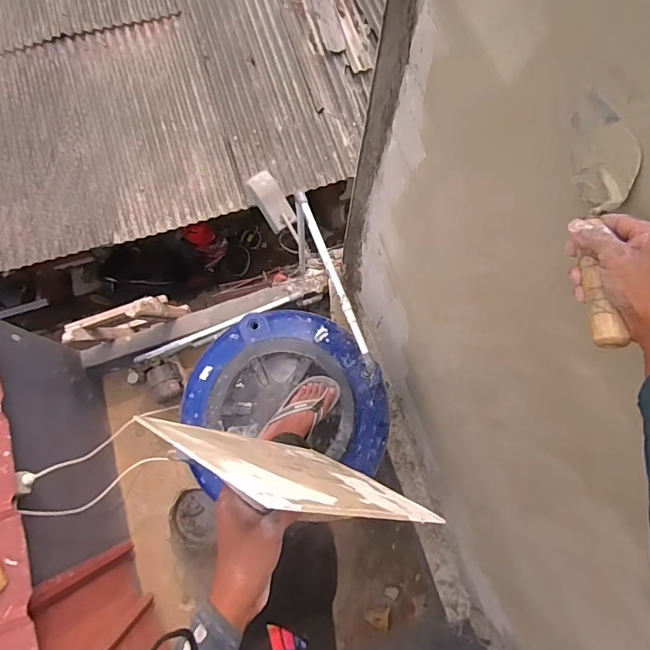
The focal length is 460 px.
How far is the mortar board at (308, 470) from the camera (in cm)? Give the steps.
Endpoints: (136, 418), (444, 522)
True span: about 35.4 cm
Span in the image = sqrt((444 - 136)^2 + (522 - 418)^2) = 325 px
Distance from the camera = focal length * true span / span in the image = 460 * 35.4 / 325 = 50.1 cm
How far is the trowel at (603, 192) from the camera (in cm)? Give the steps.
Endpoints: (604, 97), (611, 348)
True span: about 25.9 cm
Span in the image = sqrt((611 - 604)^2 + (348 - 97)^2) = 251 px
Distance from the camera = focal length * true span / span in the image = 460 * 25.9 / 251 = 47.5 cm
